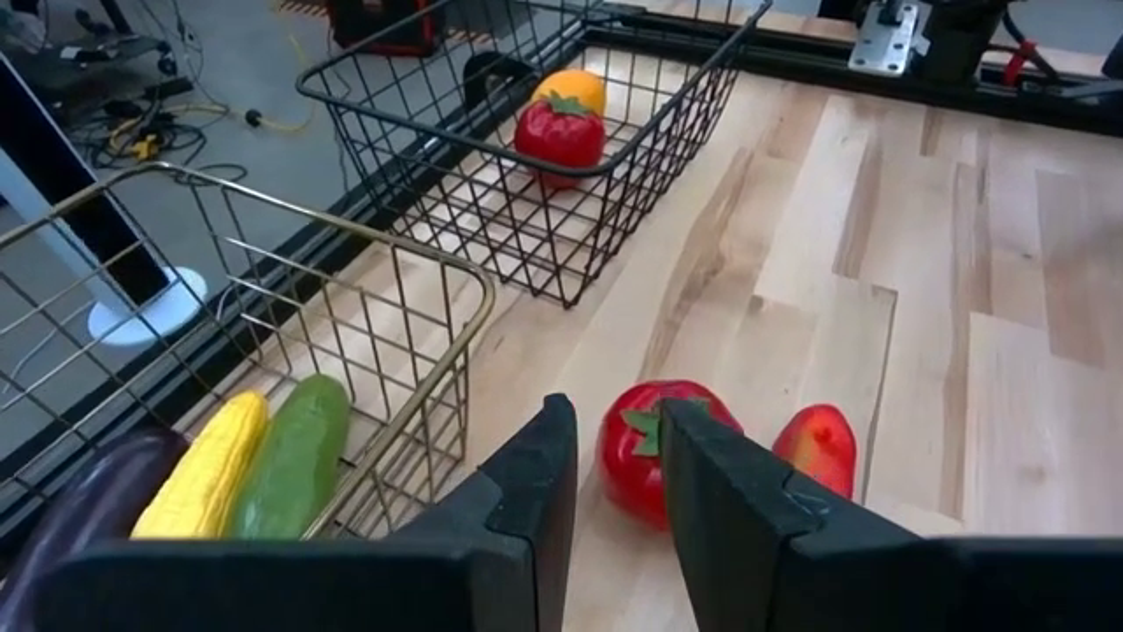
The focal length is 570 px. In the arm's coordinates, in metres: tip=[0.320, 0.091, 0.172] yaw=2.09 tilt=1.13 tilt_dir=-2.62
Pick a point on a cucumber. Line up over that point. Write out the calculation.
Cucumber: at (292, 460)
Where the gripper would land: below the picture
Offset right in the picture ≈ -0.140 m
Offset up in the picture ≈ 0.075 m
Picture right, in the arm's axes = (cos(yaw), sin(yaw)) = (cos(2.09), sin(2.09)) = (-0.496, 0.868)
Picture up, in the arm's axes = (-sin(yaw), cos(yaw)) = (-0.868, -0.496)
Move = offset right × picture right + offset up × picture up = -0.140 × (-0.496, 0.868) + 0.075 × (-0.868, -0.496) = (0.004, -0.159) m
Target = tip + move = (0.320, 0.091) + (0.004, -0.159) = (0.324, -0.068) m
Distance to move = √(0.004² + (-0.159)²) = 0.159 m
Lined up before moving (within 0.02 m)? 0.159 ≥ 0.02, so no
